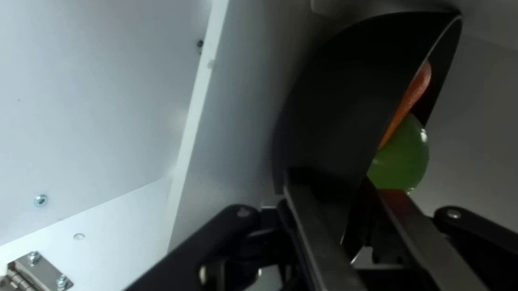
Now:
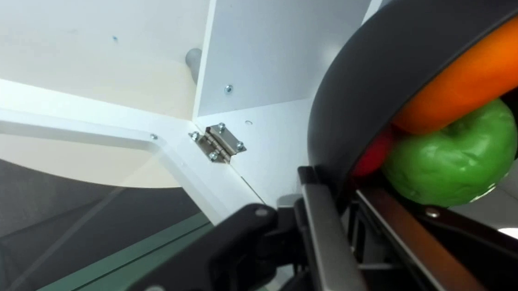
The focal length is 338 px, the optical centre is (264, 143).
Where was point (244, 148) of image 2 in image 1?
[70, 283]
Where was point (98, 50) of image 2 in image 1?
out of view
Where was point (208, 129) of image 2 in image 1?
[12, 265]
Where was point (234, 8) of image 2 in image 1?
[24, 101]
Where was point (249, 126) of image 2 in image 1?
[79, 242]
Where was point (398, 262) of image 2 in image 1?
on the gripper
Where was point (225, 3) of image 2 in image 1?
[7, 98]
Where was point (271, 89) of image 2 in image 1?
[109, 182]
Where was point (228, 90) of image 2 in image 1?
[41, 201]
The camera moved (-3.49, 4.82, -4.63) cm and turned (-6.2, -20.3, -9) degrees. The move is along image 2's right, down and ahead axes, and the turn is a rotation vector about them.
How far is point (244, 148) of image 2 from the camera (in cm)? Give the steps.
Same point in image 1: (70, 283)
Lens distortion: small
With the camera's turn undone = (70, 283) rotated by (6.2, 20.3, 9) degrees = (197, 209)
Parallax in y = 209 − 148 = 61 px
Pixels from centre = 209 − 143 = 66 px
Depth = (focal length × move down − pixels from centre × move ahead) ÷ parallax = (338 × 4.82 − 66 × (-4.63)) ÷ 61 = (1629.16 − (-305.58)) ÷ 61 = 1934.74 ÷ 61 = 31.7 cm
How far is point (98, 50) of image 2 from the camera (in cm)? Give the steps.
Same point in image 1: out of view, so can't triangulate
Estimated depth ≈ 31.7 cm
